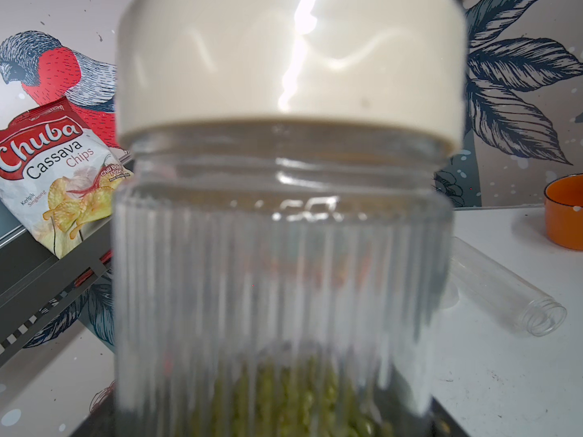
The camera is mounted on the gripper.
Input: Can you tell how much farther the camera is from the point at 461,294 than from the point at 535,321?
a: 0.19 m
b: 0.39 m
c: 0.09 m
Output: c
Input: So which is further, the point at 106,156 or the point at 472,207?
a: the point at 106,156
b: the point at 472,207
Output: b
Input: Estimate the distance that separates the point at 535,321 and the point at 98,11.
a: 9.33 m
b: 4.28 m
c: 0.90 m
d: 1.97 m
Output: c
